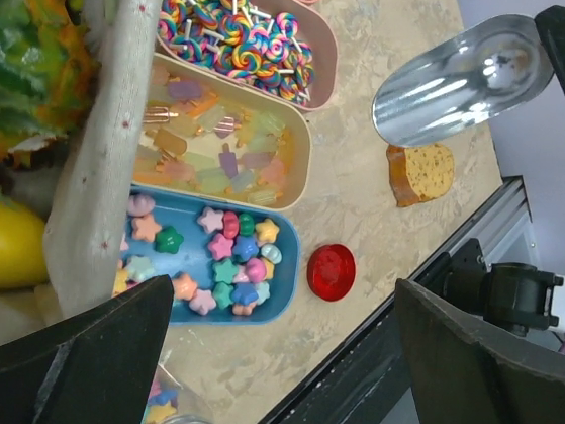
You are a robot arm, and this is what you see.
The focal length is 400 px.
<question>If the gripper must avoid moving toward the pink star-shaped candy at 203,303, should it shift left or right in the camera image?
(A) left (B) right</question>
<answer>B</answer>
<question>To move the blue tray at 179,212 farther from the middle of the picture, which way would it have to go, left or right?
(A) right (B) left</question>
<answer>B</answer>
